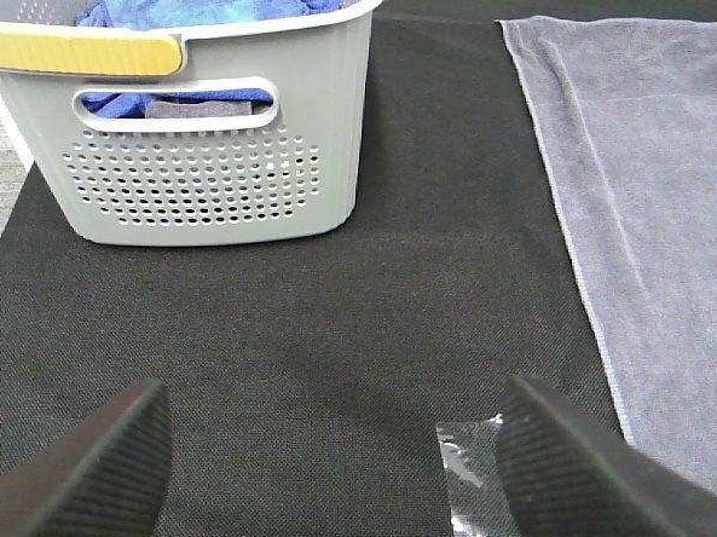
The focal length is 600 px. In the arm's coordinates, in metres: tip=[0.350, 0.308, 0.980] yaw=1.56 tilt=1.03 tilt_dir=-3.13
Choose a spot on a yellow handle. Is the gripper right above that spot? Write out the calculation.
Yellow handle: pixel (69, 48)
Spot straight below the gripper: below the image
Error right in the image ≈ -0.139 m
Error up in the image ≈ 0.233 m
Image right, in the arm's axes = (cos(yaw), sin(yaw)) = (cos(1.56), sin(1.56)) = (0.011, 1.000)
Image up, in the arm's axes = (-sin(yaw), cos(yaw)) = (-1.000, 0.011)
Move = error right × image right + error up × image up = -0.139 × (0.011, 1.000) + 0.233 × (-1.000, 0.011) = (-0.235, -0.136) m
Goal = tip + move = (0.350, 0.308) + (-0.235, -0.136) = (0.115, 0.172) m
Distance to move = √((-0.235)² + (-0.136)²) = 0.272 m
Lined up (within 0.02 m)? 0.272 ≥ 0.02, so no
